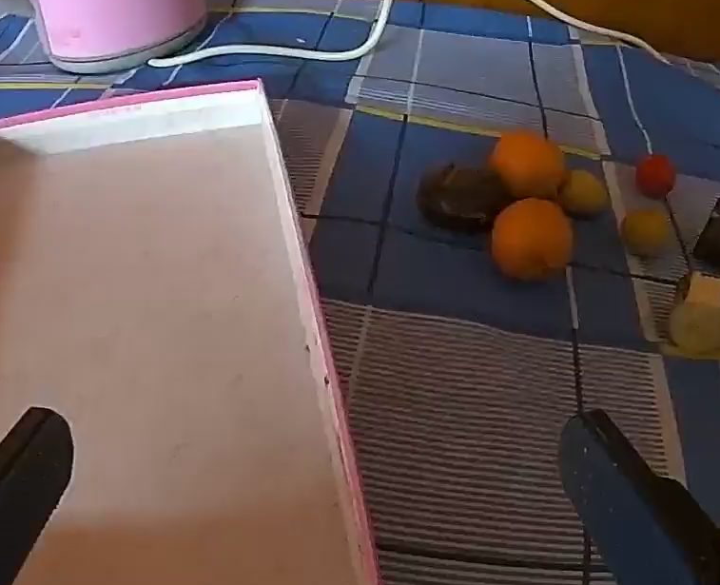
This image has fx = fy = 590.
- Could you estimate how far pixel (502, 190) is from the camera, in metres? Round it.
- 0.29 metres.
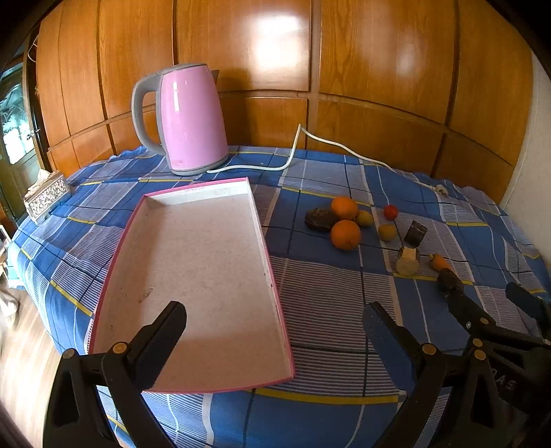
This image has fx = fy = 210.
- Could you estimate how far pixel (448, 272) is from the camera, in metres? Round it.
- 0.20 metres.
